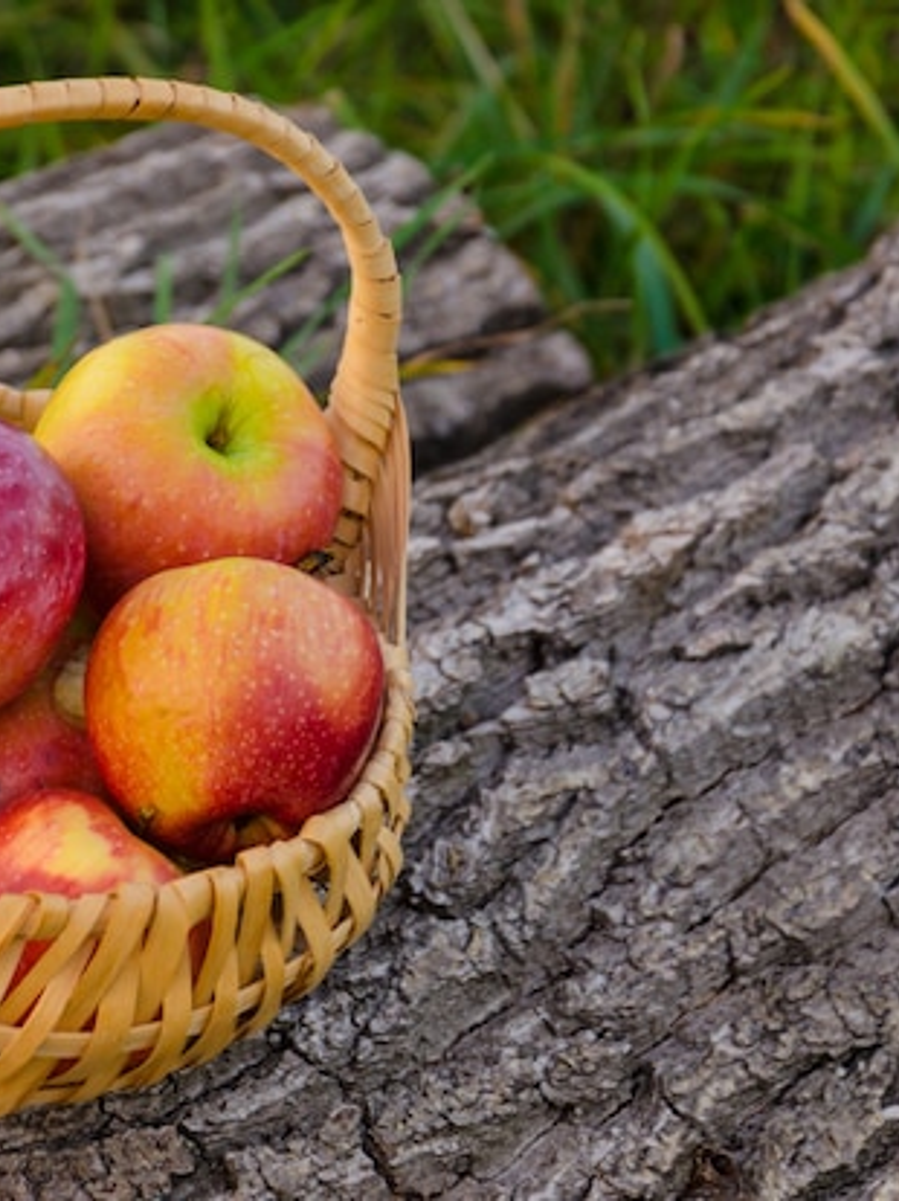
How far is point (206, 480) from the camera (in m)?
1.047
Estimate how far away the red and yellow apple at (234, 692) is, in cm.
99.7
